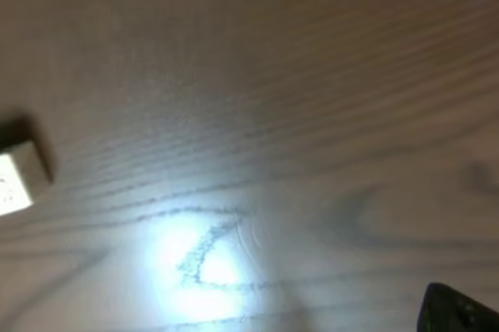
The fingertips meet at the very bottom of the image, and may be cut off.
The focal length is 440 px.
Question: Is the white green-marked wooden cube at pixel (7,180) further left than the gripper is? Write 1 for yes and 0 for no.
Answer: 1

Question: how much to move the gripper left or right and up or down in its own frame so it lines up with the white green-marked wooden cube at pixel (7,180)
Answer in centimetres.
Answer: 9.6cm left and 3.2cm down.

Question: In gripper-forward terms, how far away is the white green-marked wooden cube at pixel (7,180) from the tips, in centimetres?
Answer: 13.1cm.

